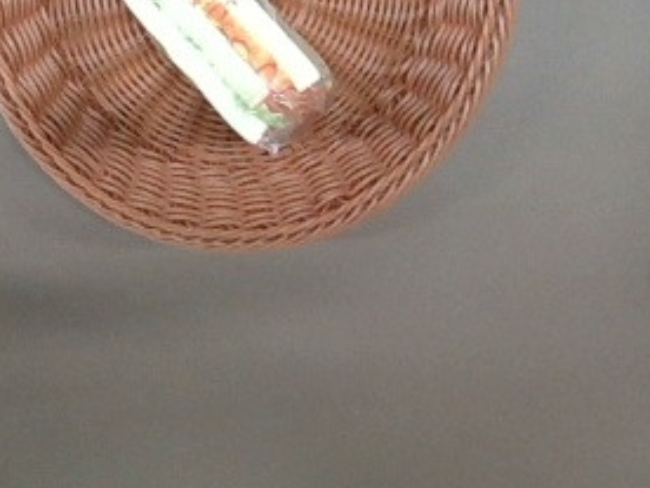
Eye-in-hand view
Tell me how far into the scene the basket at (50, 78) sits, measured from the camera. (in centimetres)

51.9 cm

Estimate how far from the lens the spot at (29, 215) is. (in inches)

22.4 in

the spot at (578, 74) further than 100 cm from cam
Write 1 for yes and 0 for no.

0

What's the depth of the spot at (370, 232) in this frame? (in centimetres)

60.8 cm

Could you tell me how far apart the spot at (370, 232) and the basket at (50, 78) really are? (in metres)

0.225 m

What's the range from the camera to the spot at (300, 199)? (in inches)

21.8 in

